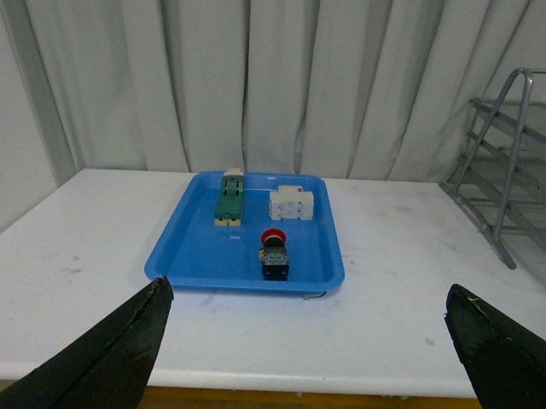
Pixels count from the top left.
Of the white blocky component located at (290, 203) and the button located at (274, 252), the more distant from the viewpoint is the white blocky component.
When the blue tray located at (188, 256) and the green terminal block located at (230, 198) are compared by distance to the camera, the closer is the blue tray.
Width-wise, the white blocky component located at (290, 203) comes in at 7.5 centimetres.
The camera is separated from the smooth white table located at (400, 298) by 45.5 centimetres.
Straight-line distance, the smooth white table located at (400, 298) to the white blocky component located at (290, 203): 23.6 centimetres.
